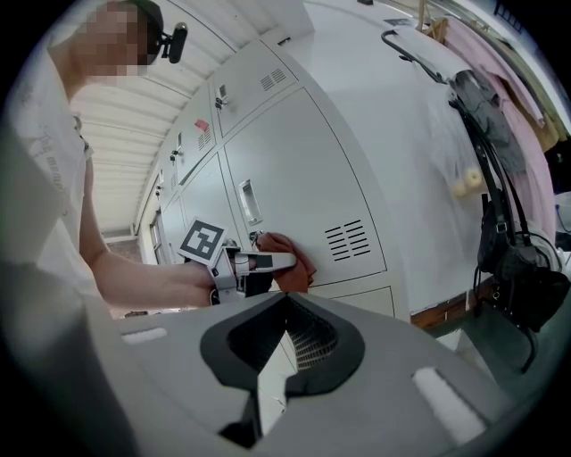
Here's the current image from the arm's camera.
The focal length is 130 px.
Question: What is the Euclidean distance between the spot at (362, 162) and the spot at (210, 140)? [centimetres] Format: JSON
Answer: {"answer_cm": 43.6}

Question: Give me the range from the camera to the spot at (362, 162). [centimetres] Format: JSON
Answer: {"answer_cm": 19.6}

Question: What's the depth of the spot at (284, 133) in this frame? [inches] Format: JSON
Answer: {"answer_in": 9.8}

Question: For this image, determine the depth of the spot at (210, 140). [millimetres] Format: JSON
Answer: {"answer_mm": 354}

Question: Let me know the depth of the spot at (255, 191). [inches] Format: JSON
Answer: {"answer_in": 11.5}

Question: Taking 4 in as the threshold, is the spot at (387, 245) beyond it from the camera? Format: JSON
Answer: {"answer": true}

